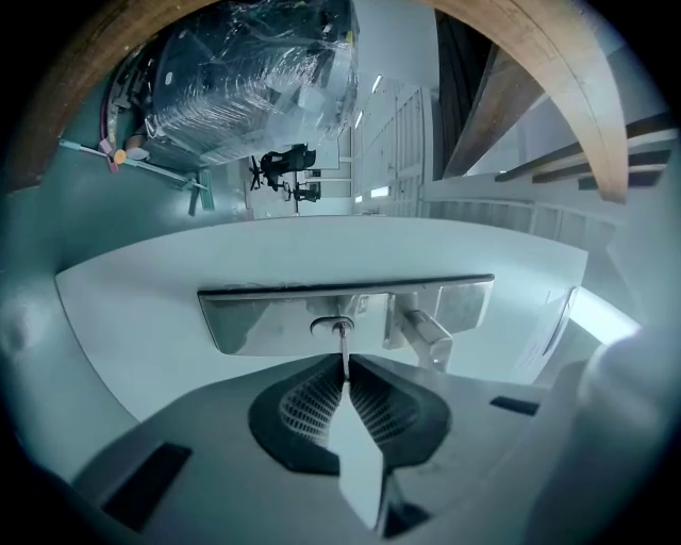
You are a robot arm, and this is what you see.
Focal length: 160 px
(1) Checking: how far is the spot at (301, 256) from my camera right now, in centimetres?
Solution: 12.6 centimetres or so.
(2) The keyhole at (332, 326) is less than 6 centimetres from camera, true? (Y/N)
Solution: N
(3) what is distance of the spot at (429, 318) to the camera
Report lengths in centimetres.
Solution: 13.4 centimetres or so.
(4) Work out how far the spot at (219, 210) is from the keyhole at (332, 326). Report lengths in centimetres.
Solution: I get 170.8 centimetres.
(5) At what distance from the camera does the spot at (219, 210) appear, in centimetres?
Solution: About 124.0 centimetres from the camera.
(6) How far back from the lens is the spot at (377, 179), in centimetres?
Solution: The depth is 362.7 centimetres.
